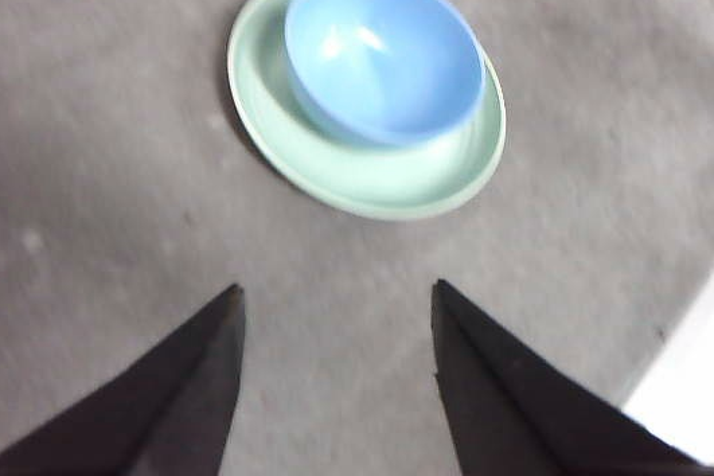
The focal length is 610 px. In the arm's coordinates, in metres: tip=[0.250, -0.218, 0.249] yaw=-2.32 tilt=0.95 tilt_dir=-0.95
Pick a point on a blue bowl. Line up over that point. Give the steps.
Blue bowl: at (382, 58)
Spot straight below the gripper: (220, 447)
Offset right in the image ≈ 0.089 m
Offset up in the image ≈ 0.259 m
Image right, in the arm's axes = (cos(yaw), sin(yaw)) = (cos(-2.32), sin(-2.32)) = (-0.681, -0.732)
Image up, in the arm's axes = (-sin(yaw), cos(yaw)) = (0.732, -0.681)
Move = offset right * image right + offset up * image up = 0.089 * (-0.681, -0.732) + 0.259 * (0.732, -0.681) = (0.129, -0.242) m
Target = tip + move = (0.250, -0.218) + (0.129, -0.242) = (0.379, -0.460) m
Length of the move = sqrt(0.129^2 + (-0.242)^2) = 0.274 m
Already lined up (within 0.02 m)? 0.274 >= 0.02, so no
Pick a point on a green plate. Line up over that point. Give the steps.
Green plate: at (421, 180)
Spot straight below the gripper: (220, 447)
Offset right in the image ≈ 0.119 m
Offset up in the image ≈ 0.168 m
Image right, in the arm's axes = (cos(yaw), sin(yaw)) = (cos(-2.32), sin(-2.32)) = (-0.681, -0.732)
Image up, in the arm's axes = (-sin(yaw), cos(yaw)) = (0.732, -0.681)
Move = offset right * image right + offset up * image up = 0.119 * (-0.681, -0.732) + 0.168 * (0.732, -0.681) = (0.042, -0.202) m
Target = tip + move = (0.250, -0.218) + (0.042, -0.202) = (0.292, -0.420) m
Length of the move = sqrt(0.042^2 + (-0.202)^2) = 0.206 m
Already lined up (within 0.02 m)? 0.206 >= 0.02, so no
